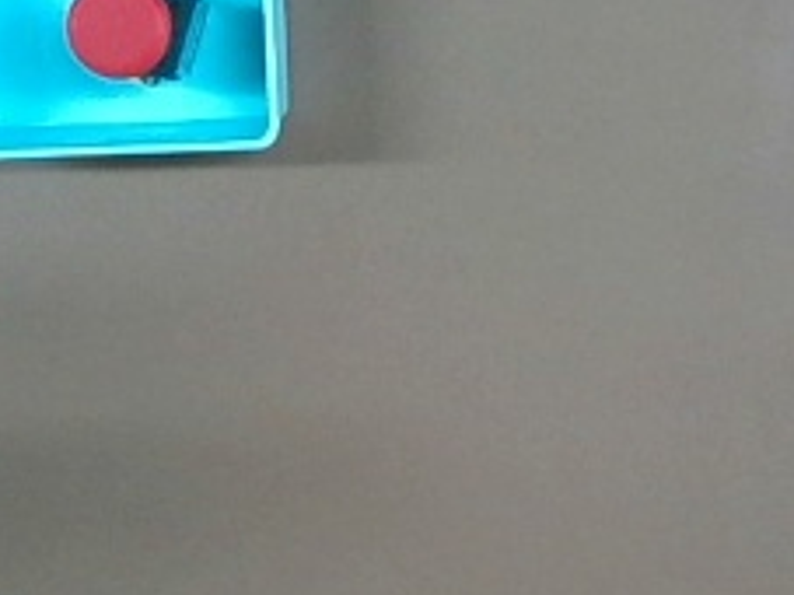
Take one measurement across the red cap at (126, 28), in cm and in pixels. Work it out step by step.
Physical size ~ 3.8 cm
Endpoints: (68, 28), (173, 28)
Size in pixels = 173 - 68 = 105 px
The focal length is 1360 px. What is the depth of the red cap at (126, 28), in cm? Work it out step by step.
Depth = focal length * physical size / size in pixels = 1360 * 3.8 / 105 = 49.2 cm
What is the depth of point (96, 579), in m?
0.59
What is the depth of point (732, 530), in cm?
59.5
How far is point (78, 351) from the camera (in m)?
0.58
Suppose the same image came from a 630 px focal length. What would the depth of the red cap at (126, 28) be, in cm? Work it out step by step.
Depth = focal length * physical size / size in pixels = 630 * 3.8 / 105 = 22.8 cm
